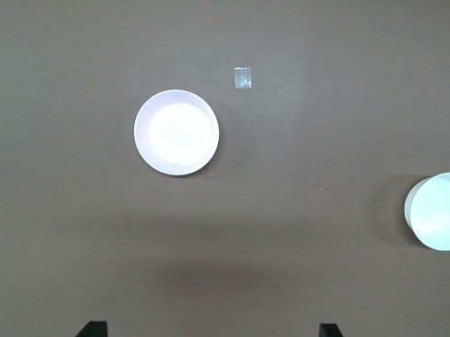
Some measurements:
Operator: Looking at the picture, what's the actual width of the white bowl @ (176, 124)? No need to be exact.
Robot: 12 centimeters
